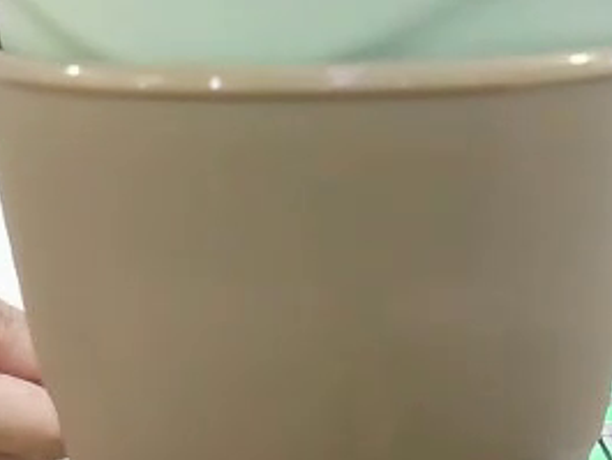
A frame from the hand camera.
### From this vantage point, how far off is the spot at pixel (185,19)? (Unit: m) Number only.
0.067

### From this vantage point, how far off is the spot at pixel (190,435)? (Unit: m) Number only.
0.079

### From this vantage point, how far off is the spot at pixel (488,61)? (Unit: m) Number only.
0.067

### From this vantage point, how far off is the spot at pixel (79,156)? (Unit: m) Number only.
0.071

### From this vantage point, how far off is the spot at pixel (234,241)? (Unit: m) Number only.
0.070

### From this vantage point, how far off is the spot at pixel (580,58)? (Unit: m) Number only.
0.069

